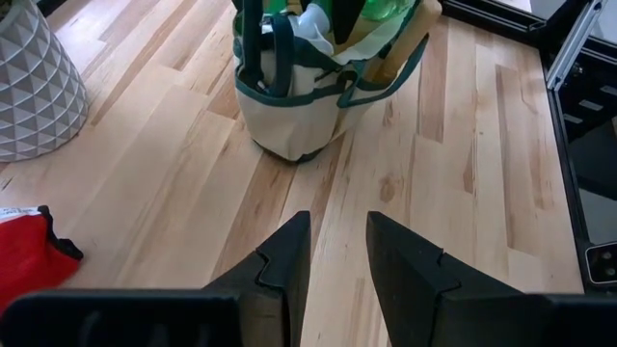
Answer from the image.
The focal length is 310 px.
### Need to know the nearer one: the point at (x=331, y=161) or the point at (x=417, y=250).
The nearer one is the point at (x=417, y=250).

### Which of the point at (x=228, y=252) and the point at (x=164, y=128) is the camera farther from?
It would be the point at (x=164, y=128).

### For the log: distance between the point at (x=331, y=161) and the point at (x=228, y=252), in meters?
Straight line: 0.157 m.

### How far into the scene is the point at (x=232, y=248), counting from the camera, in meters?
Somewhere near 0.305 m.

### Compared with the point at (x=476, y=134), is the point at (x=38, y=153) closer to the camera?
Yes

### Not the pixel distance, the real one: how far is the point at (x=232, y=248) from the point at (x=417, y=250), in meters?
~0.257 m

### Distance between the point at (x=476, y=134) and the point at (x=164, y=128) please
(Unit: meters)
That's roughly 0.414 m.

